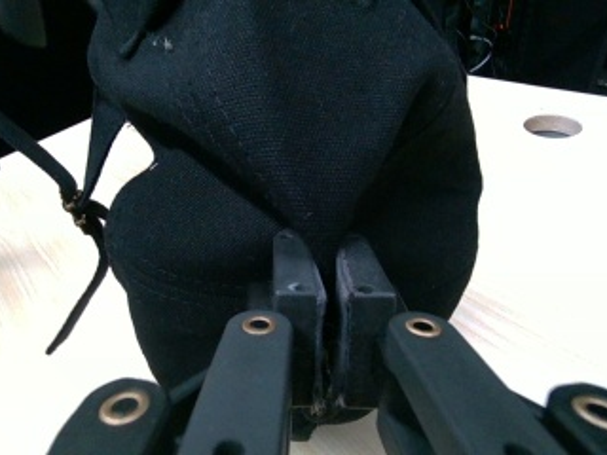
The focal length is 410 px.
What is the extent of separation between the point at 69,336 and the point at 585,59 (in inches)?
63.24

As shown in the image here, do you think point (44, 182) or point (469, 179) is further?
point (44, 182)

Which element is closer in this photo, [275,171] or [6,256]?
[275,171]

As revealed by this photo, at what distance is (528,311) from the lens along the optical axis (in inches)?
10.36

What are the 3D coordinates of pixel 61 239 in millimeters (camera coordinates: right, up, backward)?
(-238, -12, -388)

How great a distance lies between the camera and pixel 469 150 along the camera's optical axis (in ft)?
0.431

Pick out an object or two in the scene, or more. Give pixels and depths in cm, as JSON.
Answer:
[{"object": "black cap", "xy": [291, 143], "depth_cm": 9.2}]

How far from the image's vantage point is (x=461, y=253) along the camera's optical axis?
0.470 ft

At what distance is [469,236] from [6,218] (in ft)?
1.576

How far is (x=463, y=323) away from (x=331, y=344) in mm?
202

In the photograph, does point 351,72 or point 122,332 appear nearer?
point 351,72

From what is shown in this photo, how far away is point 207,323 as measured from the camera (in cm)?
11.7

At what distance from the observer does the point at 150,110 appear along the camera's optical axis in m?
0.102

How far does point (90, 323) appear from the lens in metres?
0.301

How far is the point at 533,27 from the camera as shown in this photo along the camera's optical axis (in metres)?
1.656

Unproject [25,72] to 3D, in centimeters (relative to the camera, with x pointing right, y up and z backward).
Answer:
(-72.8, 40.6, -102.3)

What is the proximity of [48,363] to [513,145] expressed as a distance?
0.438 meters

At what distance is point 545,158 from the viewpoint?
38.6cm
